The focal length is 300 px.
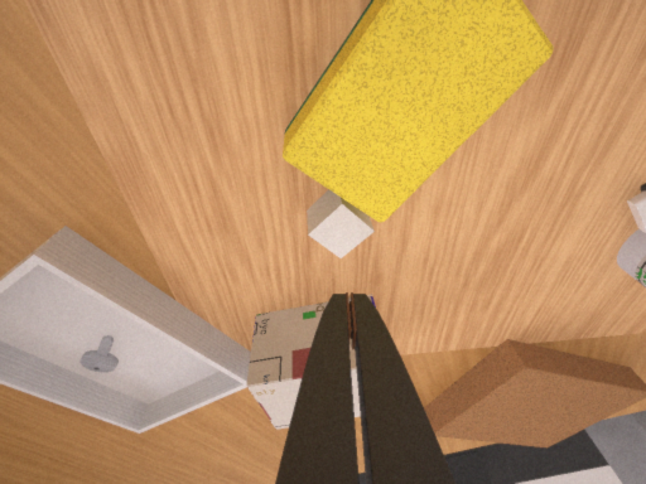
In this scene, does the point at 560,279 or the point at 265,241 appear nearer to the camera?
the point at 265,241

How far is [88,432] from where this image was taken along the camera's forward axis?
32.6cm

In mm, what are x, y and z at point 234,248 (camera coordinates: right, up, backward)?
(-56, -4, -190)

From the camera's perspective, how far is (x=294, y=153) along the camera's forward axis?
0.400ft

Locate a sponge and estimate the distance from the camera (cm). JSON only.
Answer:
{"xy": [410, 95], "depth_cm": 11.2}

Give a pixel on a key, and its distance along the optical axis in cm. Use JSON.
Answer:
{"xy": [101, 357], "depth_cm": 23.5}

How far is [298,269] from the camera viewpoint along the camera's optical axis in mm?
203

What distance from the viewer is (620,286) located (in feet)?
0.779

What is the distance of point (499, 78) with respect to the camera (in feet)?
0.362

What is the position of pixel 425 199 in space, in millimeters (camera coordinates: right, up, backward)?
(60, 25, -178)

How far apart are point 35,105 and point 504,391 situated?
373 millimetres

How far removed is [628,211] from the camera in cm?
19.3

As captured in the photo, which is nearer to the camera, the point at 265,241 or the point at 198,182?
the point at 198,182

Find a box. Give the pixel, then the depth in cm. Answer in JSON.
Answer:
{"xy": [533, 396], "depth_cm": 27.9}

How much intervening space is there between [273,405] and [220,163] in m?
0.156

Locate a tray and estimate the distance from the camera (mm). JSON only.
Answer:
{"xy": [78, 324], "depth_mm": 217}

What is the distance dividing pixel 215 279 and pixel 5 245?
0.119 meters

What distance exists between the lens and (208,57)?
0.128 metres

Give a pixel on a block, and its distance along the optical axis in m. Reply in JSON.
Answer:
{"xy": [337, 223], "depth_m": 0.154}

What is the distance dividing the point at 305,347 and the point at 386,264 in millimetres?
77

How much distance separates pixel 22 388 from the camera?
220 mm

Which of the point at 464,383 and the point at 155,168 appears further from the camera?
the point at 464,383
